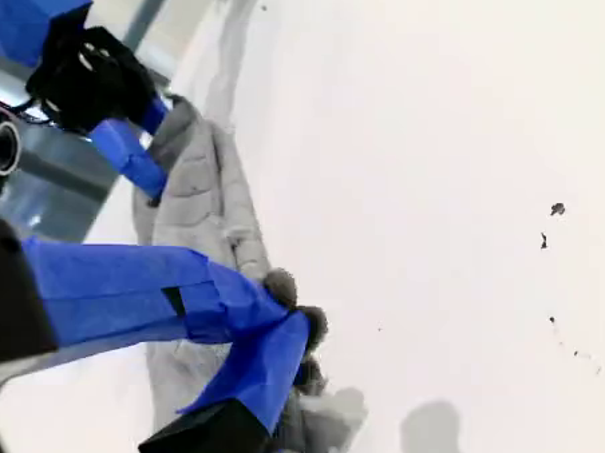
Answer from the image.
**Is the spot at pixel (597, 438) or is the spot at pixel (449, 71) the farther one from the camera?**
the spot at pixel (449, 71)

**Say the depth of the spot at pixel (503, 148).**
17.2 cm

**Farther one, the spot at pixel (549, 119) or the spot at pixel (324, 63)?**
the spot at pixel (324, 63)

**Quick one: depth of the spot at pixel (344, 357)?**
19.4 cm

